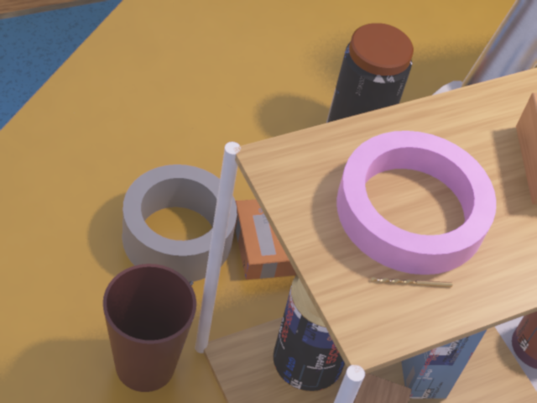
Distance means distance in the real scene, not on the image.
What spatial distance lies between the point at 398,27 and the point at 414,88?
0.340 feet

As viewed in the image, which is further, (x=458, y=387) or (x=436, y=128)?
(x=458, y=387)

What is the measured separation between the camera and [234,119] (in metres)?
1.125

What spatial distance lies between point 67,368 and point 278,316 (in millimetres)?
204

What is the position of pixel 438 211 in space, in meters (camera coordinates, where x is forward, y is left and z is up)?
(0.709, -0.119, -0.007)

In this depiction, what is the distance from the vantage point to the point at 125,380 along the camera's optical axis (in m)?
0.903

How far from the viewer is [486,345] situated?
0.980m

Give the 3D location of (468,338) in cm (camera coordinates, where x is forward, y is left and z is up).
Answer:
(85.0, -16.8, -11.5)

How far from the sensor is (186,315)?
87.2cm

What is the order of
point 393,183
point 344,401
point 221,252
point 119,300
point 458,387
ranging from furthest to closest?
1. point 458,387
2. point 119,300
3. point 221,252
4. point 393,183
5. point 344,401

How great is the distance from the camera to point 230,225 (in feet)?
3.205

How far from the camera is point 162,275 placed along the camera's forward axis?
0.872m

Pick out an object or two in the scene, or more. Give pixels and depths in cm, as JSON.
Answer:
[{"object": "jar", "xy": [372, 71], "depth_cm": 99.9}]

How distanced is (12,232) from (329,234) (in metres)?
0.428

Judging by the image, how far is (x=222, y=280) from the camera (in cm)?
99.5

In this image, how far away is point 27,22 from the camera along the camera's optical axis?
235.6 centimetres

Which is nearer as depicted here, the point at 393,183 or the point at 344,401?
the point at 344,401

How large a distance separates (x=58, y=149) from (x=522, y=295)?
0.566 m
